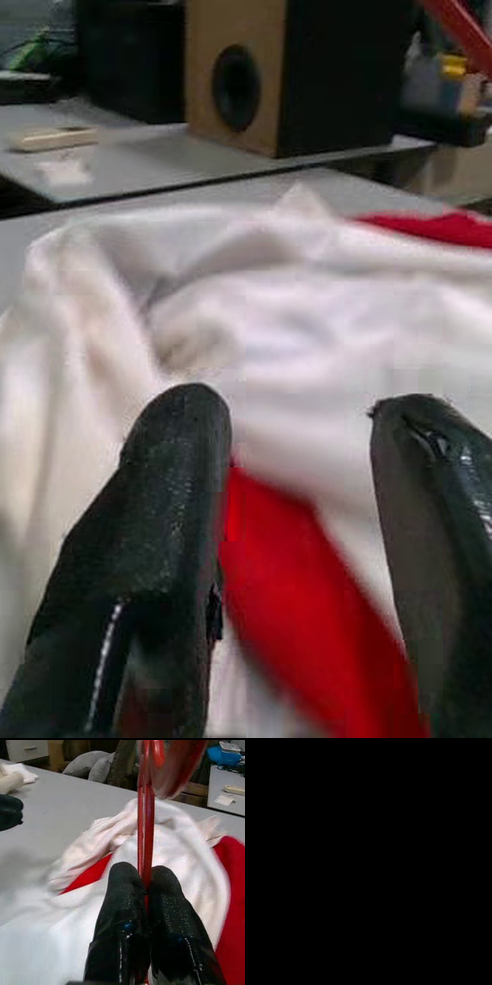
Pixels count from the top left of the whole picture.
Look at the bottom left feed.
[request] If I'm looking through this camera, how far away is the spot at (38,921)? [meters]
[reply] 0.209 m.
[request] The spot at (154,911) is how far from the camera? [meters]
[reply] 0.068 m.
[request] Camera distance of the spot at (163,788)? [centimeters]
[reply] 6.3 cm.
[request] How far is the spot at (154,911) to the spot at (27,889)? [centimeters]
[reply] 28.9 cm.
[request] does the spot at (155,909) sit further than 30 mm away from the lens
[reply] Yes.
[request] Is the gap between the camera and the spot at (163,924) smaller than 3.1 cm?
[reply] No.
